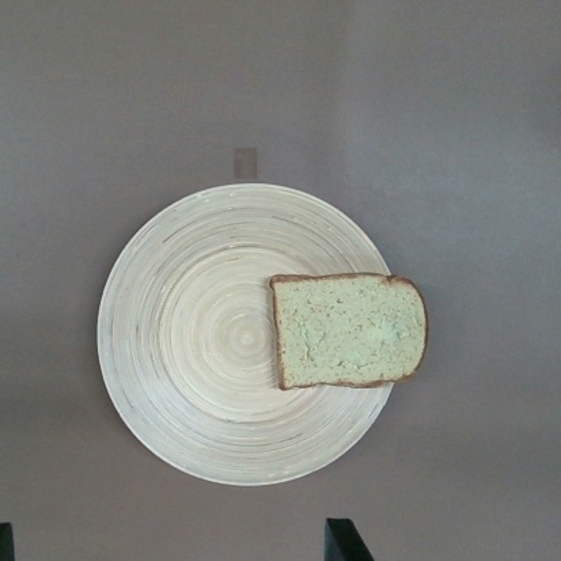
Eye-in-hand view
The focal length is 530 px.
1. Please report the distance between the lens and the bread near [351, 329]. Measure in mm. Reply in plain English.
Its depth is about 504 millimetres.
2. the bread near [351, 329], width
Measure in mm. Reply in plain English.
Just about 140 millimetres.
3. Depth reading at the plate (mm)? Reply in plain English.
The camera is 547 millimetres from the plate.
